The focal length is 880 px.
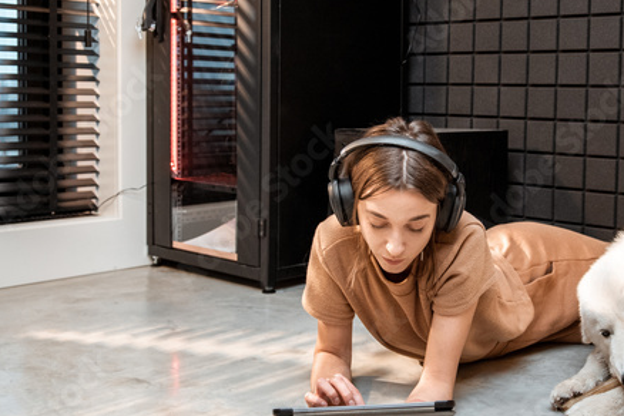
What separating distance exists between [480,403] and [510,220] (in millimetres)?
1553

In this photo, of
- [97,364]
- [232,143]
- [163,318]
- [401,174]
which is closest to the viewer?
[401,174]

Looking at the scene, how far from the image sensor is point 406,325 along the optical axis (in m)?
2.17

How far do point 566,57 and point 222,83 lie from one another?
4.45 ft

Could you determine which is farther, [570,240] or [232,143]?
[232,143]

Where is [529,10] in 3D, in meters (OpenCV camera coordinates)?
(0.86, -0.78, 3.41)

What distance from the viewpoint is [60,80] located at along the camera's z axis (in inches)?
146

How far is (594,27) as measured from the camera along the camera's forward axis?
127 inches

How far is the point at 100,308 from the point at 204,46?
3.77 feet

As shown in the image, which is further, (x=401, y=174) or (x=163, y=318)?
(x=163, y=318)

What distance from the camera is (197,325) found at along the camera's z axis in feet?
9.45

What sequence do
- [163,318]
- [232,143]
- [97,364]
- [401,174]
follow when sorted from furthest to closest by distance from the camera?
1. [232,143]
2. [163,318]
3. [97,364]
4. [401,174]

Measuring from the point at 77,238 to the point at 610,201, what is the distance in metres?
2.13

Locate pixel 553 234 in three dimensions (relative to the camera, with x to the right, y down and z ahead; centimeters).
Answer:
(71, 8, 253)

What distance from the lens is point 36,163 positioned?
144 inches

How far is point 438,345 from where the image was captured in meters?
1.85

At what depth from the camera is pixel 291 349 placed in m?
2.59

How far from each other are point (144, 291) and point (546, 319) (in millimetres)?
1598

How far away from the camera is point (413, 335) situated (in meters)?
2.19

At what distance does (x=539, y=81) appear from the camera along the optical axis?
340 cm

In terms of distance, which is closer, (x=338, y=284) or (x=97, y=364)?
(x=338, y=284)

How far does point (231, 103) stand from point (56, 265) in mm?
960

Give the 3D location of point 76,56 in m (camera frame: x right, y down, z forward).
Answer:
(-0.97, -0.63, 3.75)
